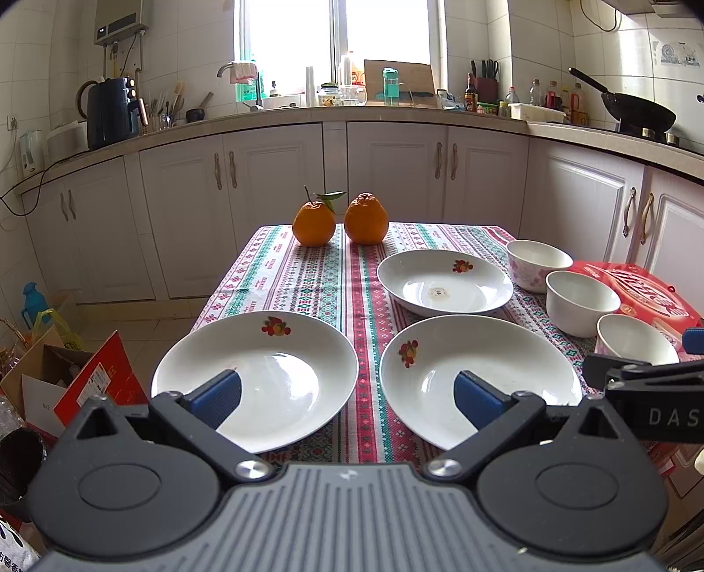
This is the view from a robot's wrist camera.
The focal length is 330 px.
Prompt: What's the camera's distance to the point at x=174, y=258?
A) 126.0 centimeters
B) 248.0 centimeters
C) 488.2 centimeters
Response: A

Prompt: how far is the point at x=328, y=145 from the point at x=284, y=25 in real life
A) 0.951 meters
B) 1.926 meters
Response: A

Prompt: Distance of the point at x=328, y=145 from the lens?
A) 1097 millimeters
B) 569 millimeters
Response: A

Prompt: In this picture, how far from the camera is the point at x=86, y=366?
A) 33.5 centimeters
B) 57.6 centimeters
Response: B

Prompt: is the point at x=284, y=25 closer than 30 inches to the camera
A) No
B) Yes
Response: A

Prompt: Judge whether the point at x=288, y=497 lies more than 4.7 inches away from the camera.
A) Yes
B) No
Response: B

